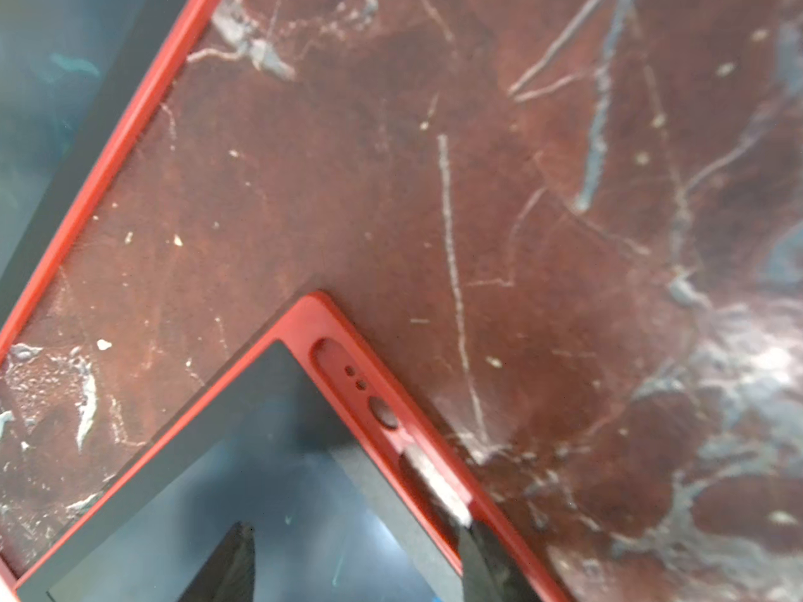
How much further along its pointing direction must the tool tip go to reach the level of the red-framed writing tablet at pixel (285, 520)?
1.9 centimeters.
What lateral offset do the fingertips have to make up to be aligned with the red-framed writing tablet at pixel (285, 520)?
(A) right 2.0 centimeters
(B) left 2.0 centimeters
(B)
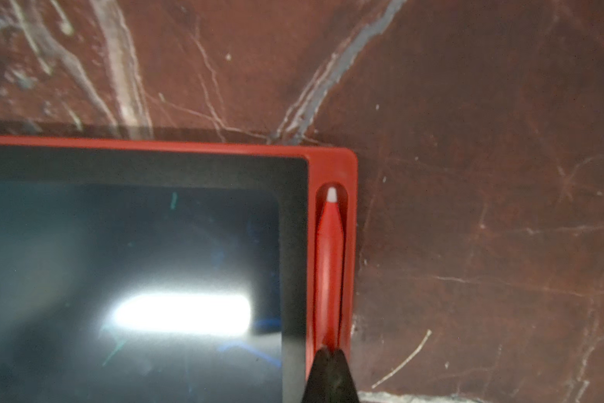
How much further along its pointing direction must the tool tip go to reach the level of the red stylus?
0.6 centimeters.
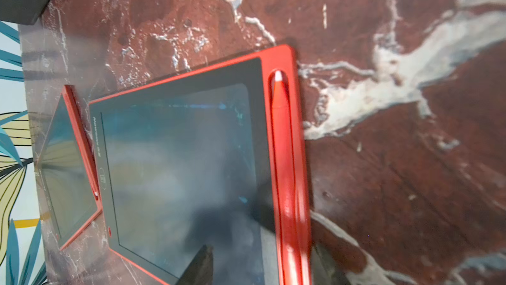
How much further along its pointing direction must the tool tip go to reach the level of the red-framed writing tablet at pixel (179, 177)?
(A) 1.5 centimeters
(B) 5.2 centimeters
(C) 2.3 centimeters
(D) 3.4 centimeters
(B)
